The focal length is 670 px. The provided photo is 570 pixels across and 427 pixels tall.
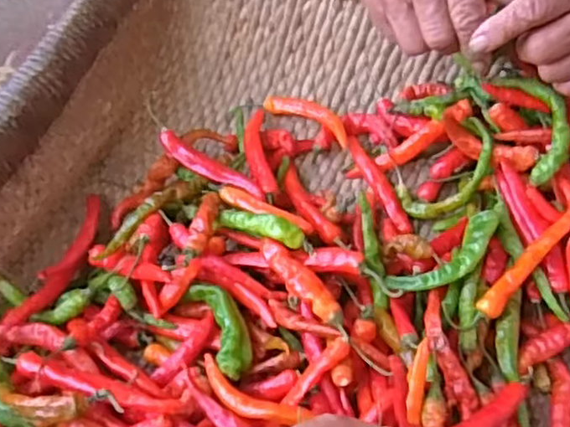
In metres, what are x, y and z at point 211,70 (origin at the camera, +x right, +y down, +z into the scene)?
(-0.066, -0.129, 0.624)

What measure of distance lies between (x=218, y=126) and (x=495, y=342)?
31.4 centimetres

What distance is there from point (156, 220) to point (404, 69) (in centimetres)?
24.7

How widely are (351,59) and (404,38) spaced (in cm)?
14.2

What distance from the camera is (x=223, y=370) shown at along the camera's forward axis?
0.439 metres

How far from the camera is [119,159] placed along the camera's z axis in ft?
2.003

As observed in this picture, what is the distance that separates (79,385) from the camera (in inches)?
16.52

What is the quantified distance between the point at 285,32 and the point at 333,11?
0.046 m

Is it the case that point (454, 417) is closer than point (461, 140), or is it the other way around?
point (454, 417)

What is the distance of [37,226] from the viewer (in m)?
0.573

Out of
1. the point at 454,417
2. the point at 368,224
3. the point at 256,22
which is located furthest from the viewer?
the point at 256,22

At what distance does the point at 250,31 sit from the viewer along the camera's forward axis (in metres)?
0.608

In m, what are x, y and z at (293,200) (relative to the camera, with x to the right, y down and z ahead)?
(0.008, -0.009, 0.527)

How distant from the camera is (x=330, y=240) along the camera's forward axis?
1.619 feet

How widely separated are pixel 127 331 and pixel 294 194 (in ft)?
0.542

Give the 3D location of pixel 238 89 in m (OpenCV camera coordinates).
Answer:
(-0.041, -0.112, 0.620)

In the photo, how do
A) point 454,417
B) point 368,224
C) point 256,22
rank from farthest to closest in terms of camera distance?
point 256,22
point 368,224
point 454,417

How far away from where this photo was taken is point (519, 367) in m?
0.439

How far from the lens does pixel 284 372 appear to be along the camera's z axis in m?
0.445

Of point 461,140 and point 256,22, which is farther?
point 256,22

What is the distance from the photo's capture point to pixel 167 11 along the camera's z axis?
62.5 cm

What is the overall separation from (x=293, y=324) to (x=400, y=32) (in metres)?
0.207
